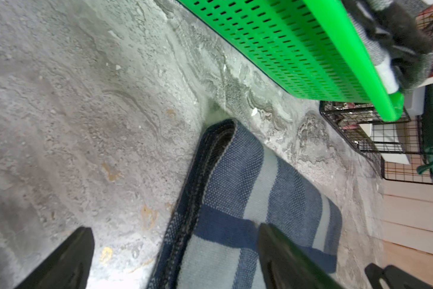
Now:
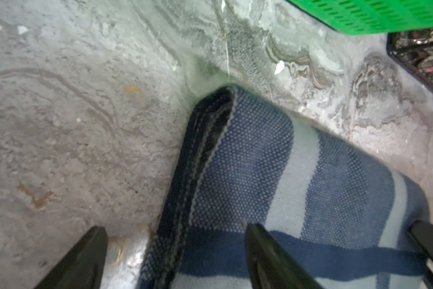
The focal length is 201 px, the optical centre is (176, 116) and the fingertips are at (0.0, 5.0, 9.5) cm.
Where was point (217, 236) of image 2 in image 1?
[217, 214]
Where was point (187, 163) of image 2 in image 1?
[199, 165]
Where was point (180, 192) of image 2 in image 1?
[193, 185]
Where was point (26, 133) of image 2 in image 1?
[111, 130]
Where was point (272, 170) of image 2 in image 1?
[251, 176]
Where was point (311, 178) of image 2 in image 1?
[272, 186]
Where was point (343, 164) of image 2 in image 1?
[291, 181]
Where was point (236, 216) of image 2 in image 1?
[228, 203]
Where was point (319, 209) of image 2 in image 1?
[276, 210]
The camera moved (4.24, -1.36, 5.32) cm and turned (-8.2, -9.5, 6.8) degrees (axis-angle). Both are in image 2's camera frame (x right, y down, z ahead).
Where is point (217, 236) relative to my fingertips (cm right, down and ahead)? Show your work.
Match in image 1: (217, 214)
Lens distortion: small
Corrected for the turn = (217, 214) rotated by (8.2, 9.5, -6.8) degrees = (260, 177)
Disparity in y = 177 − 236 = -59 px
Pixels from centre = 177 − 116 = 61 px
Depth = (focal length × move down − pixels from centre × move ahead) ÷ disparity = (201 × (-1.36) − 61 × 5.32) ÷ (-59) = (-273.36 − 324.52) ÷ (-59) = -597.88 ÷ (-59) = 10.1 cm
Right of the camera ≈ 2.1 cm
Down from the camera ≈ 5.6 cm
From the fingertips = (right, down, depth) − fingertips = (2.1, 5.6, 10.1) − (0.0, 5.0, 9.5) = (2.1, 0.6, 0.6) cm
Is that point where the fingertips would close? maybe
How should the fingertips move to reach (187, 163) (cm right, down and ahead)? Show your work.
Match in image 1: (199, 165)
Lens distortion: small
Corrected for the turn = (199, 165) rotated by (8.2, 9.5, -6.8) degrees = (237, 131)
Disparity in x = 237 − 187 = 50 px
Pixels from centre = 237 − 176 = 61 px
Depth = (focal length × move right − pixels from centre × move ahead) ÷ disparity = (201 × 4.24 − 61 × 5.32) ÷ 50 = (852.24 − 324.52) ÷ 50 = 527.72 ÷ 50 = 10.6 cm
Right of the camera ≈ 0.6 cm
Down from the camera ≈ 2.3 cm
From the fingertips = (right, down, depth) − fingertips = (0.6, 2.3, 10.6) − (0.0, 5.0, 9.5) = (0.6, -2.7, 1.1) cm
Is that point where the fingertips would close? no
